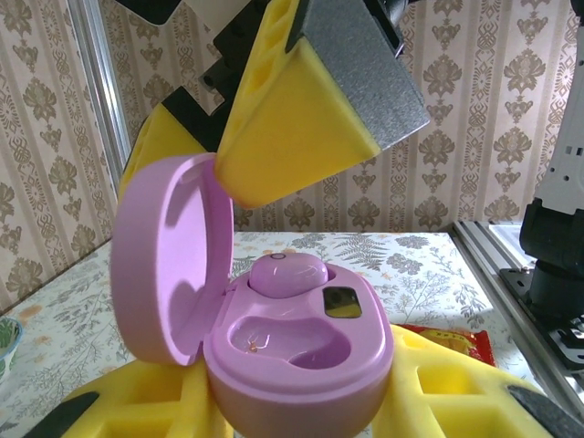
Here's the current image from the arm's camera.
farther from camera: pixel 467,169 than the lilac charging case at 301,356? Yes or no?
Yes.
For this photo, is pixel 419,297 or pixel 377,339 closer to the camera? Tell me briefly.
It looks like pixel 377,339 is nearer.
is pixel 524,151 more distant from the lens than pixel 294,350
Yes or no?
Yes.
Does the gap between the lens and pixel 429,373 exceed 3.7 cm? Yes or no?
Yes.
